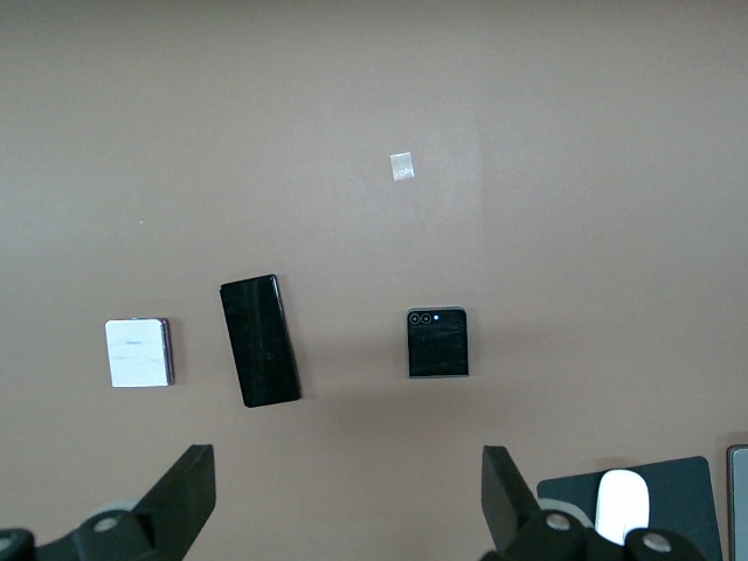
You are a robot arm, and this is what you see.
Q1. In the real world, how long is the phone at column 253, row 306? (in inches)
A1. My estimate is 6 in.

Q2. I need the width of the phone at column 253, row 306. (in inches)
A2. 3 in

